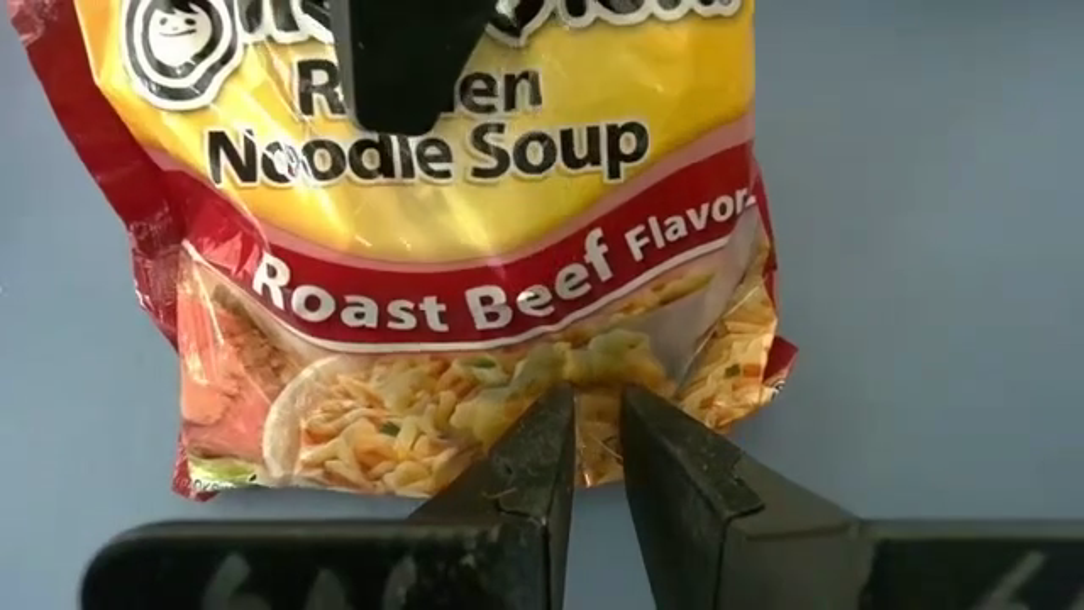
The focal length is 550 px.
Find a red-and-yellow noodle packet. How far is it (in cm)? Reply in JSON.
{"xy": [458, 238], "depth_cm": 9.2}
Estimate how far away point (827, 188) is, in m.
0.14
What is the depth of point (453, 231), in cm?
9.1
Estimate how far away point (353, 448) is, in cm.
10.6
